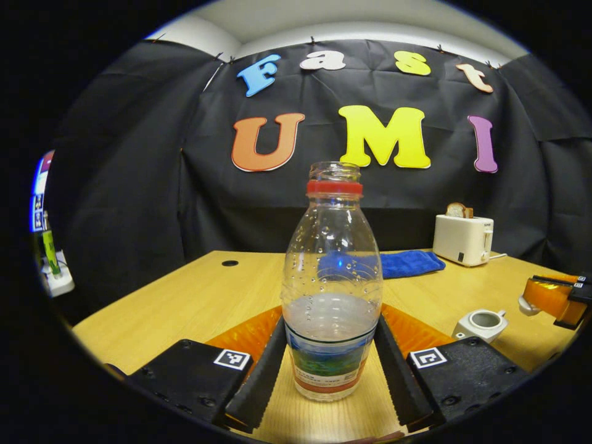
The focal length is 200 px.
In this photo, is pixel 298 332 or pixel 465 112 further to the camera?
pixel 465 112

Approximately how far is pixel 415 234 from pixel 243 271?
22.78 inches

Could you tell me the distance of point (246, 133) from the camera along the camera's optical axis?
0.705 metres

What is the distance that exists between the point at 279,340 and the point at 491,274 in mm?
561

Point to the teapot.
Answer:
(481, 323)

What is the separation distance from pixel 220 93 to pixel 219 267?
0.888 meters

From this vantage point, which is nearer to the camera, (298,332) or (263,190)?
(298,332)

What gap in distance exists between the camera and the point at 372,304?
95 mm

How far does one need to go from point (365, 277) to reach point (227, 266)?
509 millimetres

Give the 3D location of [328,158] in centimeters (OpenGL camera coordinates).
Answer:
(10.4, 24.9, -63.6)

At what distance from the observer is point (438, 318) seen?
0.689 feet

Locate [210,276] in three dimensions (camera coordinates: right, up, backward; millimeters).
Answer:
(-217, -148, -441)

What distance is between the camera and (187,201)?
0.722 m

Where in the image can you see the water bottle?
[332, 290]

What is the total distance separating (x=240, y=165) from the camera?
2.293 ft

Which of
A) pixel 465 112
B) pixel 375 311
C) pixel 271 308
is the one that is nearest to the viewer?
pixel 375 311

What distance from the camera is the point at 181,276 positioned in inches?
16.55

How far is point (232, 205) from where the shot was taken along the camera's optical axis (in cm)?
70.1

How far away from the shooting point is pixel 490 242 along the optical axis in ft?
1.186
